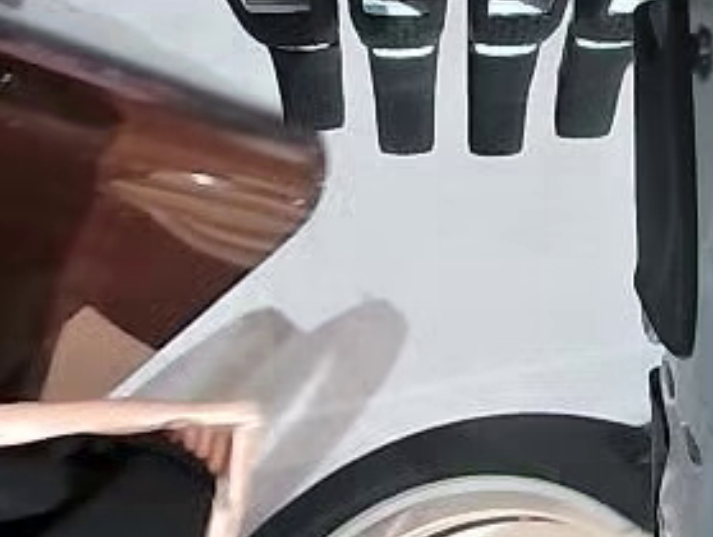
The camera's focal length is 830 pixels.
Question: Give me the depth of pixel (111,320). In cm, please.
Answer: About 39 cm

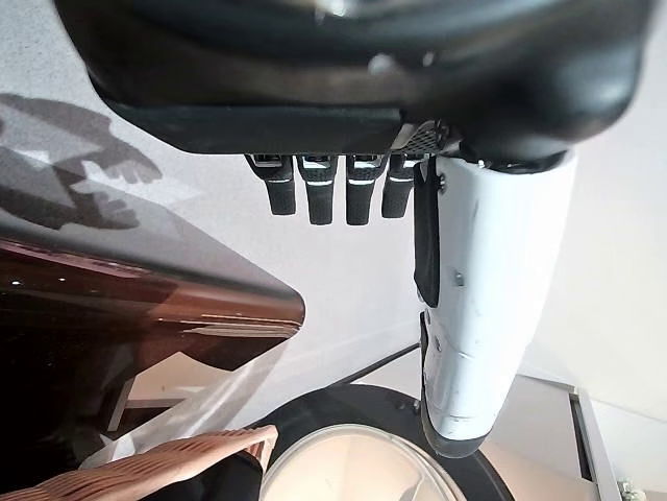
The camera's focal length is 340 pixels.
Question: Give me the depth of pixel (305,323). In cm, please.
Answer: About 91 cm

